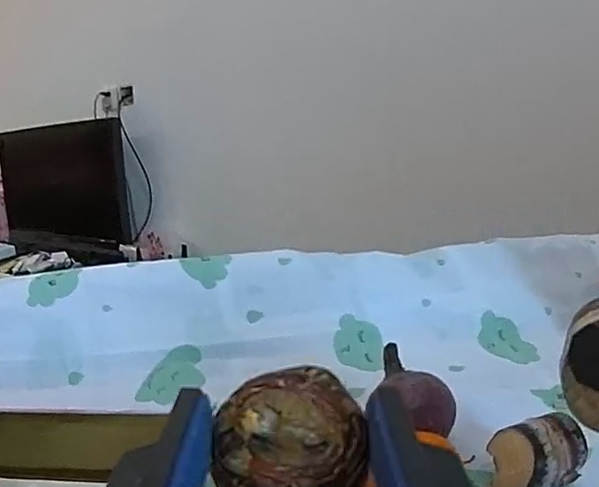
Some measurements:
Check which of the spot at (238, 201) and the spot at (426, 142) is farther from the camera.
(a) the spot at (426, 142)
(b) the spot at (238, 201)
b
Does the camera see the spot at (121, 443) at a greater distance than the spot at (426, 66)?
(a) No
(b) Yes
a
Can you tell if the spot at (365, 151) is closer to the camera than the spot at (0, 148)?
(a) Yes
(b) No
a
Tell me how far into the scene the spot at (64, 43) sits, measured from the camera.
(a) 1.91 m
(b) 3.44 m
a
